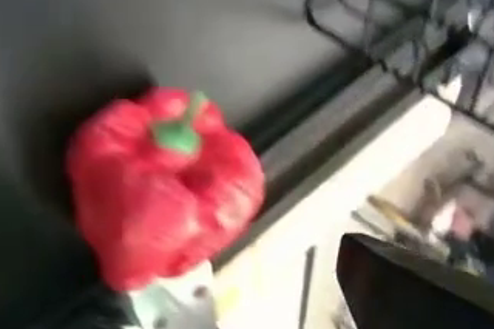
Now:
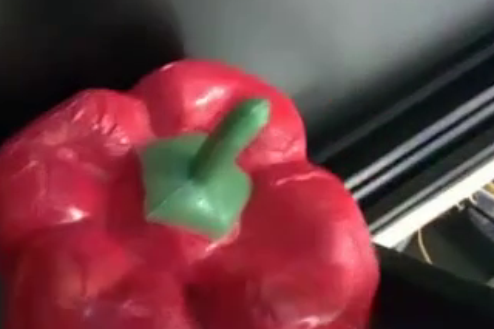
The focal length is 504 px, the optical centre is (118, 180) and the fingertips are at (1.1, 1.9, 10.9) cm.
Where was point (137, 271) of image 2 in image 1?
[157, 169]
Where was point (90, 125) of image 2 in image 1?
[122, 115]
